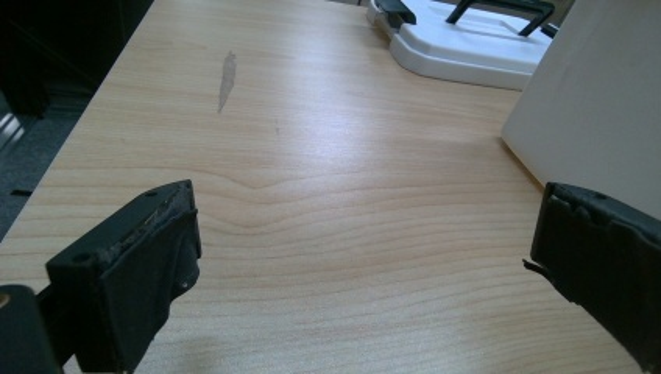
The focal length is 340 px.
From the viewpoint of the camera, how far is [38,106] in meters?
0.99

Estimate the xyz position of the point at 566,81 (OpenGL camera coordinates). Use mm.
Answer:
(144, 64, -204)

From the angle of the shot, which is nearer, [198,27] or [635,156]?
[635,156]

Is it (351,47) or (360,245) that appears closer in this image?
(360,245)

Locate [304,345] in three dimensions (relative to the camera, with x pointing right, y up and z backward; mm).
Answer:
(-9, -55, -118)

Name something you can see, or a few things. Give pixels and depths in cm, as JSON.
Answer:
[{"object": "box wall", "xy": [600, 100], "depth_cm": 18.5}]

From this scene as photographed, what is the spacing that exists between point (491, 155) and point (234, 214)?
7.26 inches

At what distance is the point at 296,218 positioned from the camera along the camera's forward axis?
6.29 inches

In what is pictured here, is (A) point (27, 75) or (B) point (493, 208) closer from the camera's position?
(B) point (493, 208)

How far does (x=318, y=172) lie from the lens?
18.8cm

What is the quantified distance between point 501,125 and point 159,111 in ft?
0.84

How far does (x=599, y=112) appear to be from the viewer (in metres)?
0.19

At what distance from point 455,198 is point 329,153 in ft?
0.26

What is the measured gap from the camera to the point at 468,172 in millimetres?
218

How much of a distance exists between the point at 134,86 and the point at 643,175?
28.7 cm

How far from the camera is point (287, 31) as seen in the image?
337mm

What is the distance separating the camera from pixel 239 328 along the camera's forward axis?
11.8 centimetres

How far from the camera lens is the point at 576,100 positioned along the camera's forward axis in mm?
198
